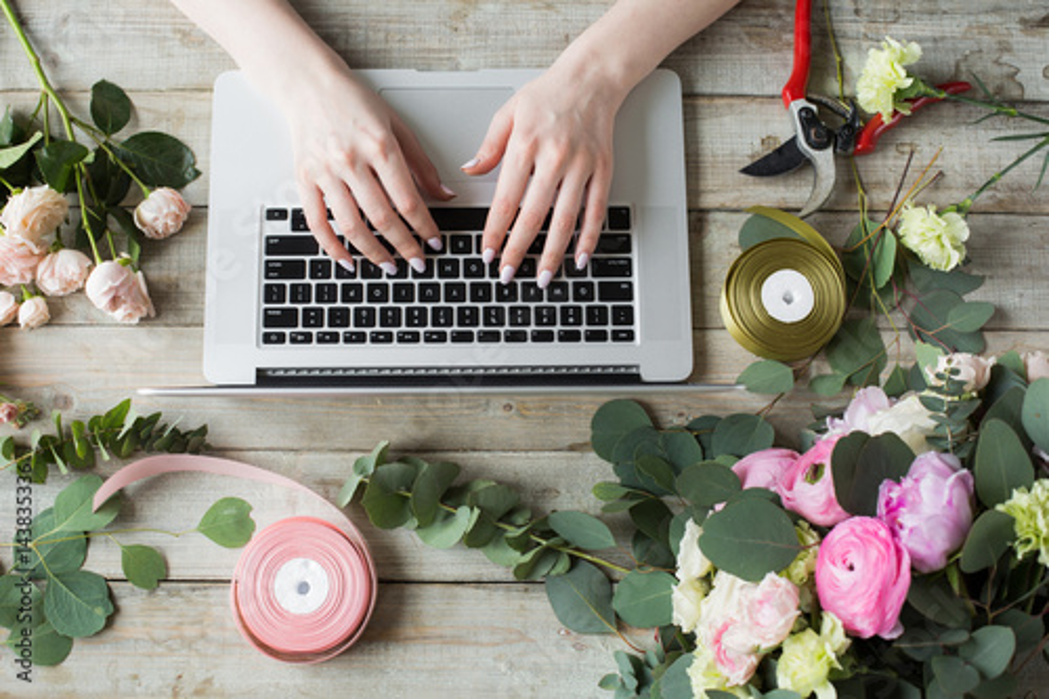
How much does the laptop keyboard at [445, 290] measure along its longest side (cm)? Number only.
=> 26.1
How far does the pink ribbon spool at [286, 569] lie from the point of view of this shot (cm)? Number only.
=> 73.0
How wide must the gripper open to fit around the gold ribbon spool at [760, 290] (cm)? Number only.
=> 8.7
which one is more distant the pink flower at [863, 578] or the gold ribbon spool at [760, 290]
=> gold ribbon spool
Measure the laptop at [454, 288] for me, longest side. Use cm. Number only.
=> 33.6
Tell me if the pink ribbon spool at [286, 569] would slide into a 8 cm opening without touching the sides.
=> no
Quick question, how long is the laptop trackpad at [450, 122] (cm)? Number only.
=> 10.3
